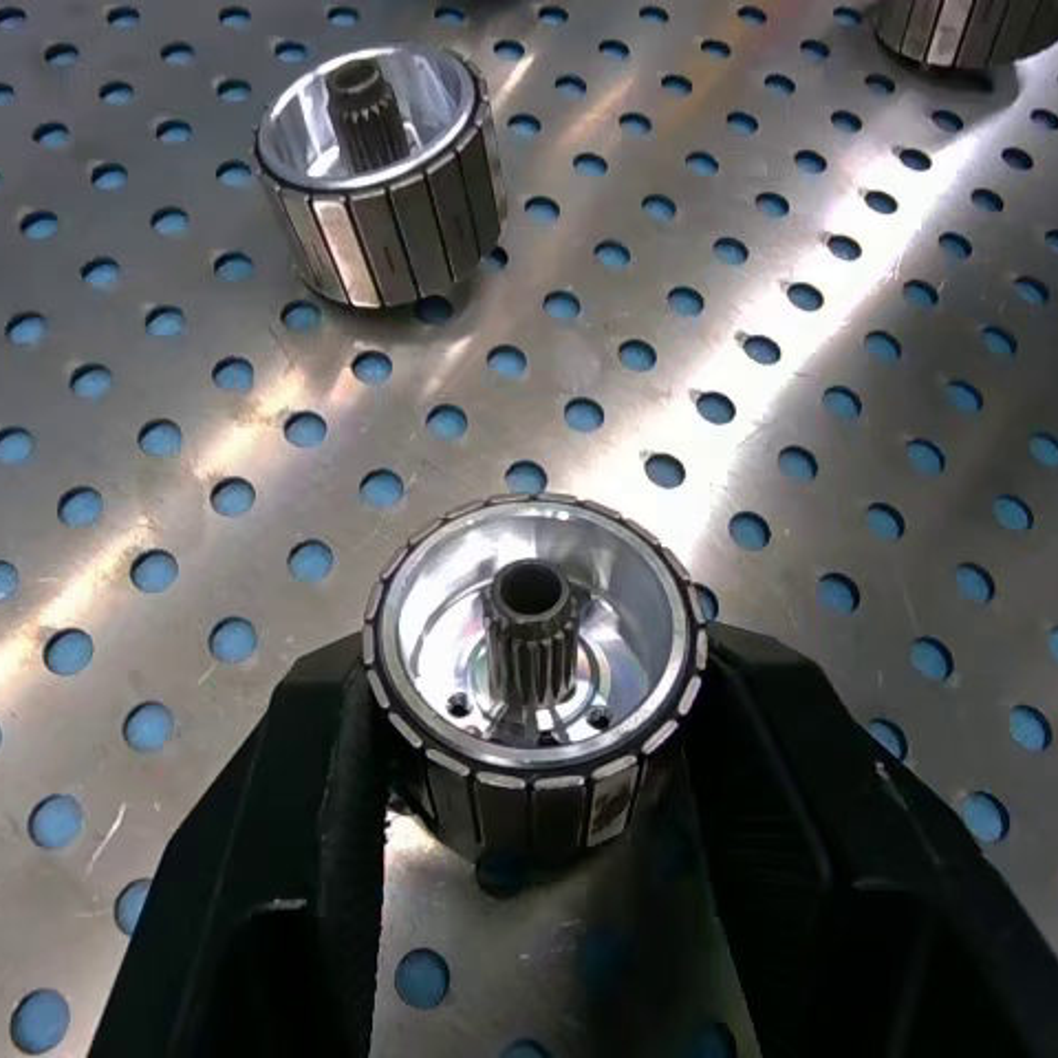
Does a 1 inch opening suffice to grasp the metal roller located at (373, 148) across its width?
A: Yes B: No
B
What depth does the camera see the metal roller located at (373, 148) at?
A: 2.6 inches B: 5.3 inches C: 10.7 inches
B
